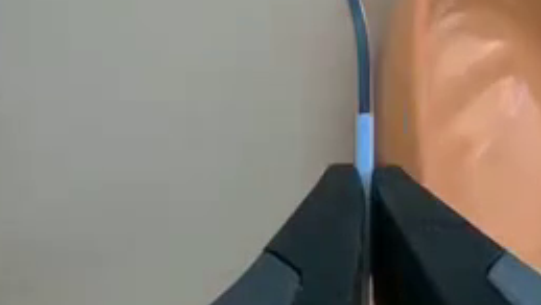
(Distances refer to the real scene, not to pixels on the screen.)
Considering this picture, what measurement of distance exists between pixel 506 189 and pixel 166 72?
0.574 ft

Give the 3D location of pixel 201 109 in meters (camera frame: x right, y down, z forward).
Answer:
(-0.018, -0.011, 0.178)

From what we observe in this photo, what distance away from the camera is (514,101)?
1.003 feet

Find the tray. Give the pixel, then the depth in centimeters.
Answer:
[157, 13], 17.2 centimeters

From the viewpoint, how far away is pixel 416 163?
0.620ft

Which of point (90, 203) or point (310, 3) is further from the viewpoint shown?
point (310, 3)

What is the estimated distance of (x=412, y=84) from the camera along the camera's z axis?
0.629 feet

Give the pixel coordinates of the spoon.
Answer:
[354, 13]

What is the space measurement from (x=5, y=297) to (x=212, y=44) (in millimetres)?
82

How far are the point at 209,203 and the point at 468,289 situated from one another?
113 millimetres

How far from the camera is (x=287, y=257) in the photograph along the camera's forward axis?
0.243ft

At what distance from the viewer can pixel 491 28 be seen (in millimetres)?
298

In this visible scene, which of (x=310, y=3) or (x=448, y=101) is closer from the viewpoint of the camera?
(x=310, y=3)

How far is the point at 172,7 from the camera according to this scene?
0.175 m

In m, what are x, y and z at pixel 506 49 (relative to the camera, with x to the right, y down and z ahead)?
(0.110, -0.048, 0.306)

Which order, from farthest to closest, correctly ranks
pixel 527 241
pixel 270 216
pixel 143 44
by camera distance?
pixel 527 241
pixel 270 216
pixel 143 44

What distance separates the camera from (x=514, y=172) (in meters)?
0.294

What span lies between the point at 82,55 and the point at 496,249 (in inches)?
4.30

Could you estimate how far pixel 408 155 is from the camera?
191mm
